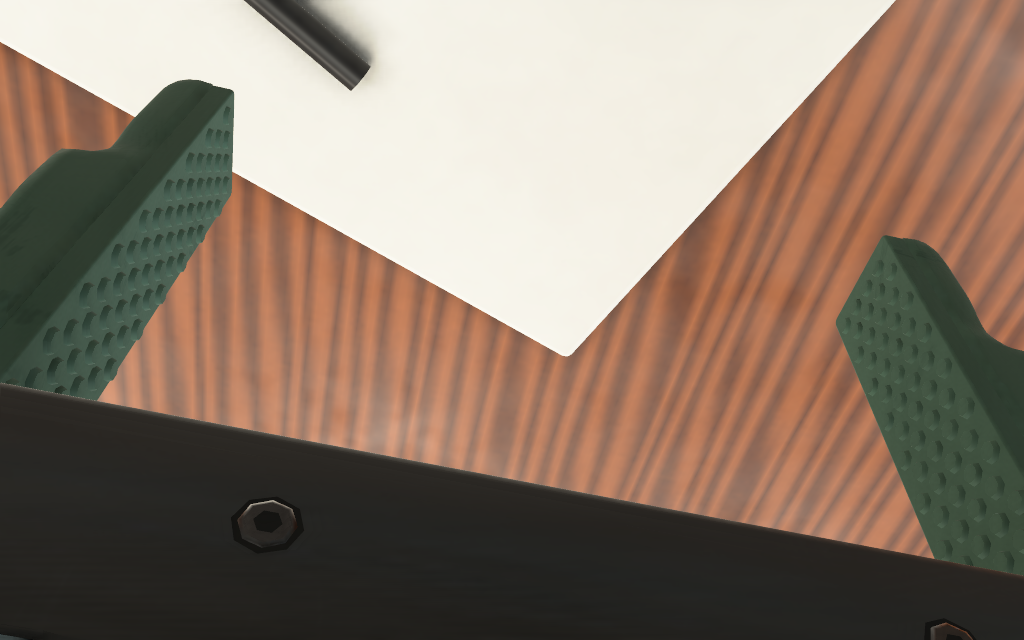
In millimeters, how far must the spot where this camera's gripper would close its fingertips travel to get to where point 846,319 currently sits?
56

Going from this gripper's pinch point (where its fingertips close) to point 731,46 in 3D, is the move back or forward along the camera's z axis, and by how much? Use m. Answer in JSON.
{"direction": "forward", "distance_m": 0.254}

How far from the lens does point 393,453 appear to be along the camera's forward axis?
0.591 m

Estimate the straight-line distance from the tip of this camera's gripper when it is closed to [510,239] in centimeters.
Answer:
32.3

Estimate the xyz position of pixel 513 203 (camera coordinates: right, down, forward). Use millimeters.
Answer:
(1, -62, 460)

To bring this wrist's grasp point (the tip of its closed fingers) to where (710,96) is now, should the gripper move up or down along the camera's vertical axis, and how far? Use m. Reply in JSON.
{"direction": "up", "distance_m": 0.089}

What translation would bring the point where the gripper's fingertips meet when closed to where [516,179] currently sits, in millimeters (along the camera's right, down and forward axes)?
(-5, -54, 300)

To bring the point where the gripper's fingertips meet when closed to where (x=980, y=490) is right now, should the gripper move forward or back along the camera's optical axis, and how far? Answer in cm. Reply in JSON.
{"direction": "back", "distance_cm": 4.0}

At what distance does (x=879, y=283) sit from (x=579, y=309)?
0.351 meters

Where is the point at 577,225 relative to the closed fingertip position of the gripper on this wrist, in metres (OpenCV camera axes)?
(0.027, -0.032, 0.315)

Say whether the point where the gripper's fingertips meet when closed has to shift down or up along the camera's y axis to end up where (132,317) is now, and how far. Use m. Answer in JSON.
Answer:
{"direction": "down", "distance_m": 0.018}

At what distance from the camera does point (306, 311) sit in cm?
52.3

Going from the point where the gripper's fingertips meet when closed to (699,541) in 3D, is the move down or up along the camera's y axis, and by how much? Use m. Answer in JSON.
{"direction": "down", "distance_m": 0.036}

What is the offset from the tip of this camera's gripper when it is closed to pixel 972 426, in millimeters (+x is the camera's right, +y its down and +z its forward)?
(54, 33, -36)

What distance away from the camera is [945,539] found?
0.116 metres

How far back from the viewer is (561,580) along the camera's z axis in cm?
6.1

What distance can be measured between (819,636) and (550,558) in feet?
0.065

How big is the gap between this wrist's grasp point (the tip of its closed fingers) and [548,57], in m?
0.282

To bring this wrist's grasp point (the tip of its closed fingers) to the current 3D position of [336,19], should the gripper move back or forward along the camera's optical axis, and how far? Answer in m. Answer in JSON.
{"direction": "forward", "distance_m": 0.256}

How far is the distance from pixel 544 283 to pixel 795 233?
140mm
